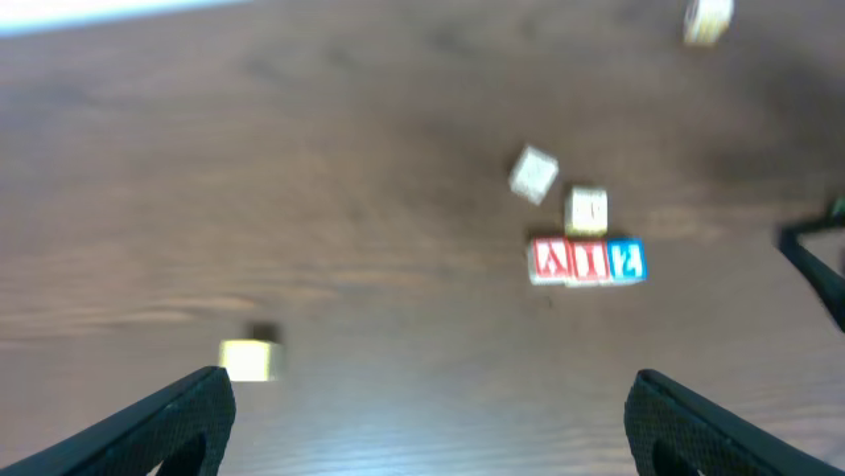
Query: How far does the blue block at 626,251 lie from the point of view of this shot? Say it as you would aloud.
Result: Thirty-five centimetres
Query: how wide would u say the blue block at 626,251 is
Say it as you would aloud.
Result: Three centimetres
